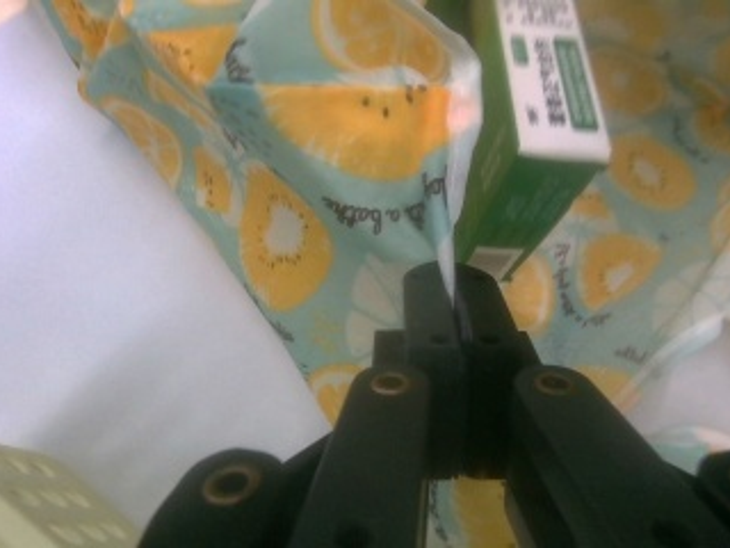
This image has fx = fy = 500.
Input: what is distance between the fabric at (443, 215) and pixel (92, 492)
(a) 29.9 cm
(b) 14.6 cm
(c) 61.4 cm
(d) 7.1 cm
Output: (b)
Input: between pixel (596, 332) and the fabric at (443, 215) which is further from camera
(a) pixel (596, 332)
(b) the fabric at (443, 215)
Output: (a)
Input: At what distance from the camera does pixel (92, 492) appear?
(a) 8.1 cm
(b) 16.4 cm
Output: (b)
Input: Pixel (19, 135) and pixel (140, 67): which is further from the camera?
(a) pixel (19, 135)
(b) pixel (140, 67)
Output: (a)
Input: Guess how far pixel (509, 135) is from the lens.
(a) 2.4 cm
(b) 4.1 cm
(c) 6.9 cm
(d) 11.6 cm
Output: (d)
Input: the depth at pixel (67, 176)?
(a) 21.5 cm
(b) 38.7 cm
(c) 69.6 cm
(d) 11.9 cm
Output: (a)
Input: Depth of pixel (425, 339) from the viewer?
(a) 4.3 cm
(b) 8.3 cm
(c) 16.2 cm
Output: (b)
